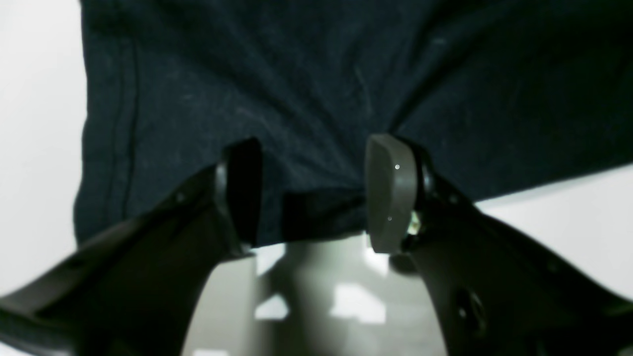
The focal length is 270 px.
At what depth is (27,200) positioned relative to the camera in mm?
145

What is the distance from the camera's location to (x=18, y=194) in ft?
0.480

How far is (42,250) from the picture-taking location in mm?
143

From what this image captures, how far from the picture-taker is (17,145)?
5.81 inches

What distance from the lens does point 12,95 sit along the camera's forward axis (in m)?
0.149

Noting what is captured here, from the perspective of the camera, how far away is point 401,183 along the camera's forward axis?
7.5 cm

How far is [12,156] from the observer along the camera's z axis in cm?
14.7

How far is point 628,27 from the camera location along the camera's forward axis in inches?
4.53
